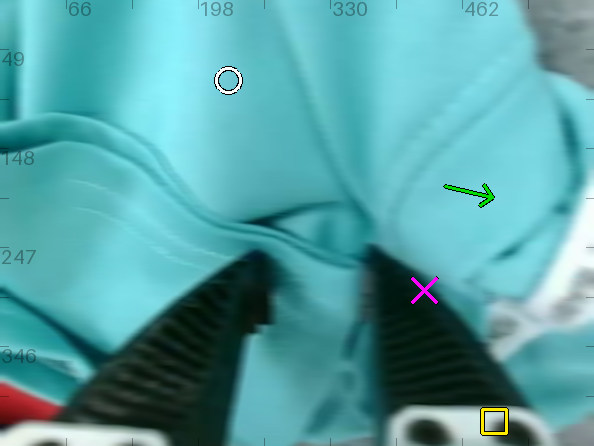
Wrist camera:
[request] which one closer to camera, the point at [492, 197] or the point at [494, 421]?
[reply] the point at [494, 421]
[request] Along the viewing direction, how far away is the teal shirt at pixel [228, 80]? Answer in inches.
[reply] 4.3 in
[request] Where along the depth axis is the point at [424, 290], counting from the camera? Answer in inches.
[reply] 4.3 in
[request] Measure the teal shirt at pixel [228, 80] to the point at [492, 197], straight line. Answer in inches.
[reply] 2.3 in
